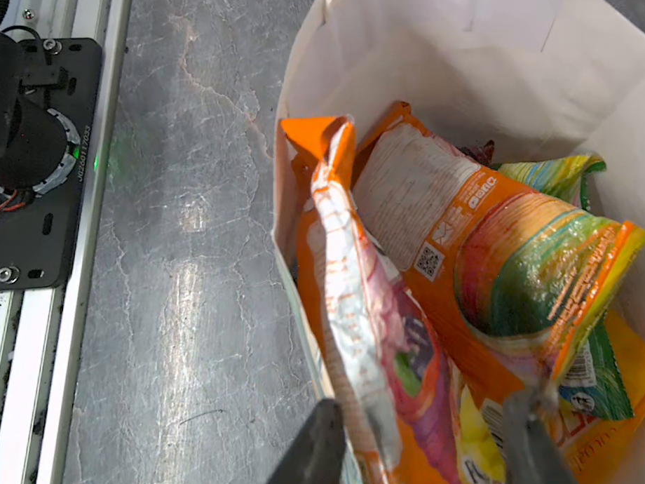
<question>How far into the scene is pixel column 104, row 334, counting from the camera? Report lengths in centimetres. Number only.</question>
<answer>41</answer>
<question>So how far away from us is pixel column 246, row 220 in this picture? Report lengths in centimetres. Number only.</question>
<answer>41</answer>
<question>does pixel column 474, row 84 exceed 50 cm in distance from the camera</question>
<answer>no</answer>
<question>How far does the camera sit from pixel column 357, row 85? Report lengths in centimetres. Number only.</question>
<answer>20</answer>
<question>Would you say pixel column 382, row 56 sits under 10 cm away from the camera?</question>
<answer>no</answer>
